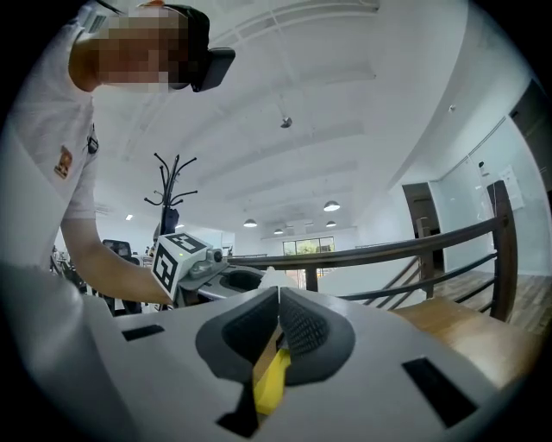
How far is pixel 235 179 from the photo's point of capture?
467.0 cm

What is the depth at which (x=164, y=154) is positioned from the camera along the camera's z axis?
2.95 metres

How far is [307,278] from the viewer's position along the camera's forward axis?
2.222 feet

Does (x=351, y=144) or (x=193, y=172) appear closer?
(x=351, y=144)

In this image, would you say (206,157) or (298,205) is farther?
(298,205)

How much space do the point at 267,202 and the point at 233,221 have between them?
2516mm

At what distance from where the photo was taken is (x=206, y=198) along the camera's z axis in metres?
5.55

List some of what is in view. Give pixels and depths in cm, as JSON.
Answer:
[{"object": "coat stand", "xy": [167, 198], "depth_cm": 76.5}]

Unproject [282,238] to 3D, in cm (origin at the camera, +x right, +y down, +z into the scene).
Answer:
(37.8, 115.3, 876.5)

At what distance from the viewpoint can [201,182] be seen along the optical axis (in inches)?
179.33

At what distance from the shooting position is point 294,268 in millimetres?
689

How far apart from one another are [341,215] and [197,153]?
24.173ft

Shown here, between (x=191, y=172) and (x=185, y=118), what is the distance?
209.1 centimetres

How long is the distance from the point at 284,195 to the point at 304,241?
343.1cm

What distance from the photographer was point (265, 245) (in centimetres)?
853.0

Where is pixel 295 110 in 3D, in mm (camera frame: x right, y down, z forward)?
(413, -2475, 2378)

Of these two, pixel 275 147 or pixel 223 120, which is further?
pixel 275 147

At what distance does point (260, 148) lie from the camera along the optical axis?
341.6 cm
